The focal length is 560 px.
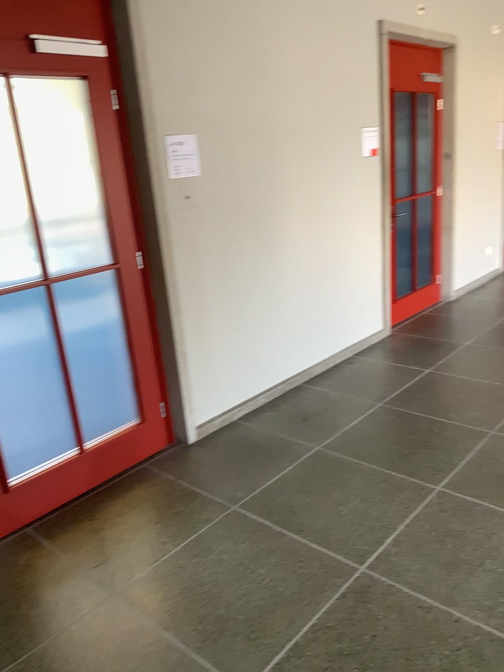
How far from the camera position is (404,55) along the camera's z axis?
4.78m

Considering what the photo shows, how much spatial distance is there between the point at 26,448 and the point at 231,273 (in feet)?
4.93

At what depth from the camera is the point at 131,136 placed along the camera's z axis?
278cm

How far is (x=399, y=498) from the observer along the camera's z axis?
258 centimetres

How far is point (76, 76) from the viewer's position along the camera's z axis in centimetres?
253

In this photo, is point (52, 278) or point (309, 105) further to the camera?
point (309, 105)

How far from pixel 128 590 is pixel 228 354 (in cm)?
160

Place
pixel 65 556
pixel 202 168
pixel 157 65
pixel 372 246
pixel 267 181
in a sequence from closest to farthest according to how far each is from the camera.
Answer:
pixel 65 556, pixel 157 65, pixel 202 168, pixel 267 181, pixel 372 246

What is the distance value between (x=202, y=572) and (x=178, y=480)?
719 millimetres

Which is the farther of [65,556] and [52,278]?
[52,278]

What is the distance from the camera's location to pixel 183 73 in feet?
9.66

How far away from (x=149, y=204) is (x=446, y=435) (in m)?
2.03

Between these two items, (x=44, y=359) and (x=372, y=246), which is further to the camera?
(x=372, y=246)

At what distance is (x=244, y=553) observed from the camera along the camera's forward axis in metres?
2.29

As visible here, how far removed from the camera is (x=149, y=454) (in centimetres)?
314

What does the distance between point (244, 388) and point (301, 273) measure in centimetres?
92

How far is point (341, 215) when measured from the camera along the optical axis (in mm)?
4164

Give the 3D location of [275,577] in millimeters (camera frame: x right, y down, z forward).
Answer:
(95, 956, 2150)

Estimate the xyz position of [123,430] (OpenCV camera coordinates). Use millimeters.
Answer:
(-693, 554, 3043)

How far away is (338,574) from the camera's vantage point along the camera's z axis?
84.3 inches

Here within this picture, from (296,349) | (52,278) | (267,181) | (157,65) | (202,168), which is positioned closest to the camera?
(52,278)

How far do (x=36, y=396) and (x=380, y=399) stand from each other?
6.94 ft

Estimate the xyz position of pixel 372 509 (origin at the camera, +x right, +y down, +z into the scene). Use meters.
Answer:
(0.55, 0.81, 2.52)
